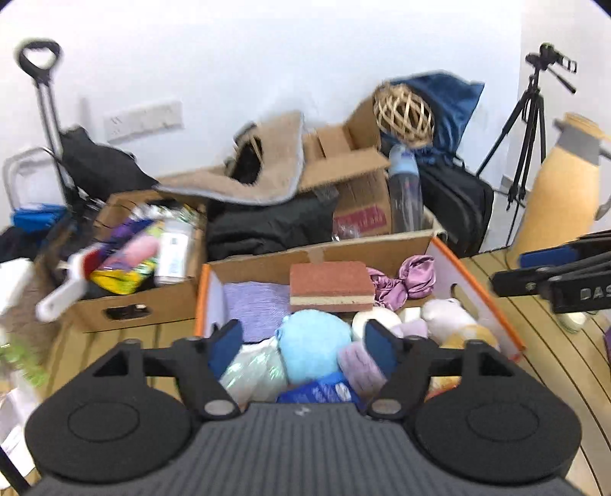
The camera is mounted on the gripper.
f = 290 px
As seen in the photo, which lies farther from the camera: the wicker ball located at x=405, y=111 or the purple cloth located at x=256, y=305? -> wicker ball
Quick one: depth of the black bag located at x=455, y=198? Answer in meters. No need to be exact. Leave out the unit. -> 0.47
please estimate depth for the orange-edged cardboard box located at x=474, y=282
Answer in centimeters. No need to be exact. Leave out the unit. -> 30
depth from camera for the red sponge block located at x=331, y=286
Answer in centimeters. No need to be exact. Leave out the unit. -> 32
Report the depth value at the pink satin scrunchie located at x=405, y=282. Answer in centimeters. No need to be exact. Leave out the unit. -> 36
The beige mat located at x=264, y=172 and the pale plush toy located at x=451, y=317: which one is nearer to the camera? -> pale plush toy
